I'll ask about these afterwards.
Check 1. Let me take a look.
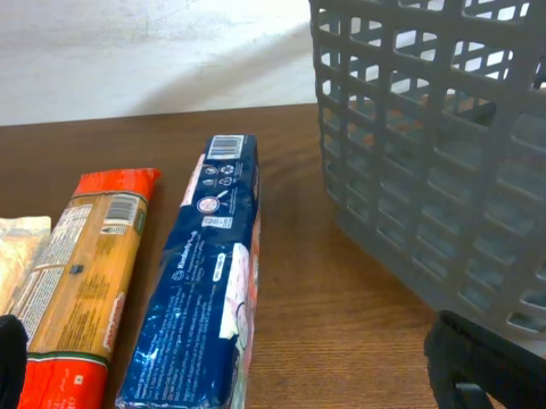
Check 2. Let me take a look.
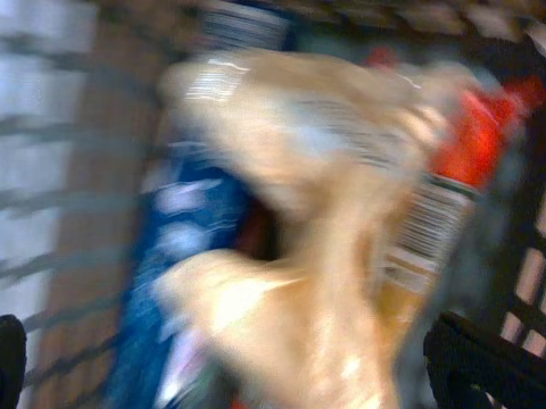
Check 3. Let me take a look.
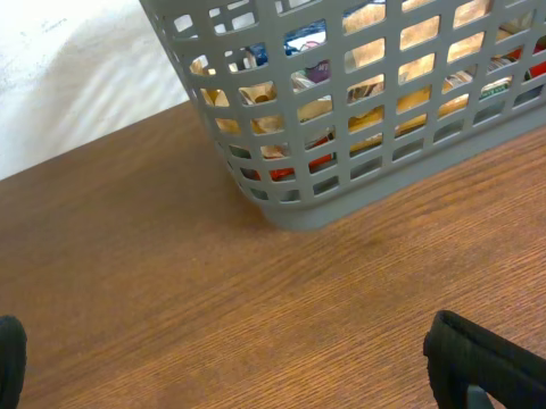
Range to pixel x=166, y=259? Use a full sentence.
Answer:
In this image, the depth of pixel x=166, y=259 is roughly 338 mm.
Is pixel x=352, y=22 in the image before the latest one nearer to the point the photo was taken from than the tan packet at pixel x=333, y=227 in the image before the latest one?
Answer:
no
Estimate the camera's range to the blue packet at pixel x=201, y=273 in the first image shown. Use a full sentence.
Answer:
By my estimate, the blue packet at pixel x=201, y=273 in the first image shown is 229 mm from the camera.
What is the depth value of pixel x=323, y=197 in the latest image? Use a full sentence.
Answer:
The estimated depth of pixel x=323, y=197 in the latest image from the camera is 296 mm.
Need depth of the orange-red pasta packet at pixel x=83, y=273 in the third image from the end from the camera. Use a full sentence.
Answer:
The camera depth at the orange-red pasta packet at pixel x=83, y=273 in the third image from the end is 288 mm.
